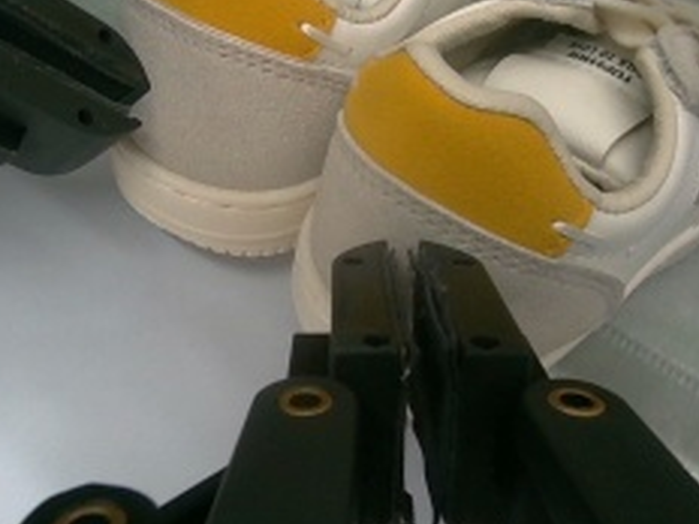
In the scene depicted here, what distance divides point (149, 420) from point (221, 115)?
2.74 inches

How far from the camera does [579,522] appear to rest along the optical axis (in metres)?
0.057

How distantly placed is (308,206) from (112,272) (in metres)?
0.065

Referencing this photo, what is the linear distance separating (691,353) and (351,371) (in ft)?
0.409

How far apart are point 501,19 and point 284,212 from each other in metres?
0.053

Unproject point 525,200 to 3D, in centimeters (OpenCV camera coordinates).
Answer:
(2.4, -0.8, 9.1)

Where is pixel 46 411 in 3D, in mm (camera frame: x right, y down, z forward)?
(-68, 34, 144)

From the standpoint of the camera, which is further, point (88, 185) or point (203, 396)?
point (88, 185)

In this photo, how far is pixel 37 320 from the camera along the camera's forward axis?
15.6 centimetres

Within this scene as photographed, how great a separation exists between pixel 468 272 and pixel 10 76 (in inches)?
3.27

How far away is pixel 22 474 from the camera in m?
0.136

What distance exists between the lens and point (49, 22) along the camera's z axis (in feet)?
0.384

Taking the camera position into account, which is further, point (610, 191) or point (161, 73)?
point (161, 73)

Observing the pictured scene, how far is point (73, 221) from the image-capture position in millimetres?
172

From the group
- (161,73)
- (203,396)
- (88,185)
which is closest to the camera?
(161,73)

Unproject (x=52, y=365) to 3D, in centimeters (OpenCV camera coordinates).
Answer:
(-6.9, 2.4, 15.0)

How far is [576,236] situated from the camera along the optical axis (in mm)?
93

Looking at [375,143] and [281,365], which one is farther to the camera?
[281,365]

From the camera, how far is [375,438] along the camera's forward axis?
0.074 m

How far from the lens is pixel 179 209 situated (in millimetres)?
137

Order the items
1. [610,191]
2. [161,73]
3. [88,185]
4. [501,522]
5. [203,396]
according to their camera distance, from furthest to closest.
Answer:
[88,185], [203,396], [161,73], [610,191], [501,522]

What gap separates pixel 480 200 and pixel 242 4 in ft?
0.188

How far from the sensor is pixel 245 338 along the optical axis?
15.9cm
